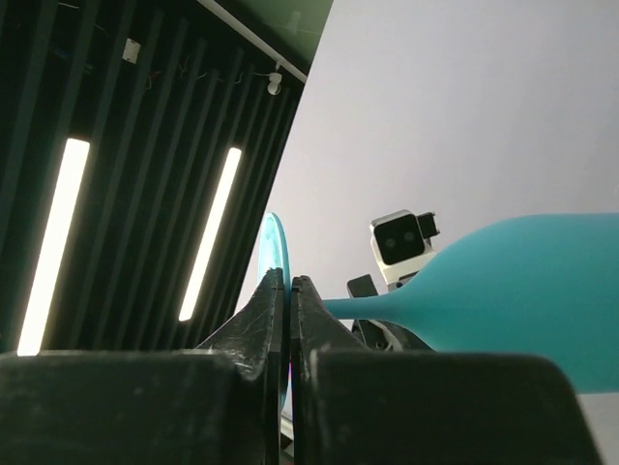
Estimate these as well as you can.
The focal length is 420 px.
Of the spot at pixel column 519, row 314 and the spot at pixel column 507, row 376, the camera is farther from the spot at pixel column 519, row 314.
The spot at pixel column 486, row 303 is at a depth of 14 cm.
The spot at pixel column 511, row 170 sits 77 cm from the camera.
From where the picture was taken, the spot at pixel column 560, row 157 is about 74 cm away.
